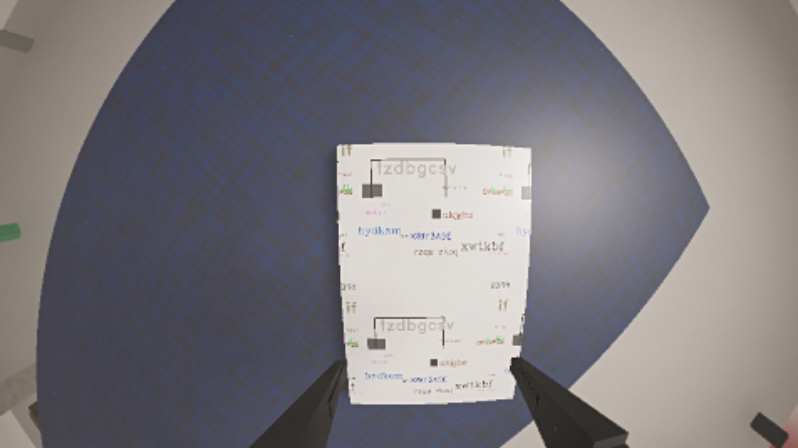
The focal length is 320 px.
Would you say the book at (433, 269) is less than 19 centimeters from the gripper's fingertips? True or false? True.
Robot, how far up or down in your own frame do you need to shift to line up with the surface at (265, 375)? Down by 7.6 centimeters.
Under 10 centimeters from my fingertips to the surface at (148, 274)? True or false? False.
Along the approach direction, how far is the surface at (265, 375) past the fingertips? 11.2 centimeters.
left or right to line up w/ the surface at (151, 91)? Left.
If I want the jaws centered on the surface at (151, 91) vertically in the wrist view, how far up or down do I go? Up by 19.5 centimeters.
